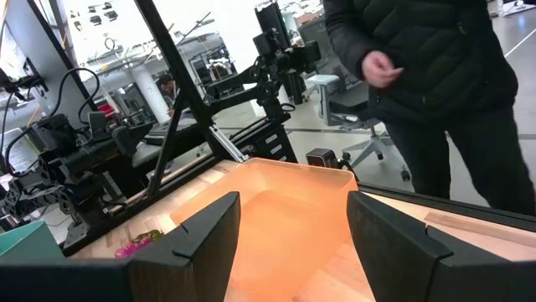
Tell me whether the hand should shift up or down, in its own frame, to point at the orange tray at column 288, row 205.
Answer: down
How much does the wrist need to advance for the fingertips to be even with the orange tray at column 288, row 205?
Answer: about 11.3 inches
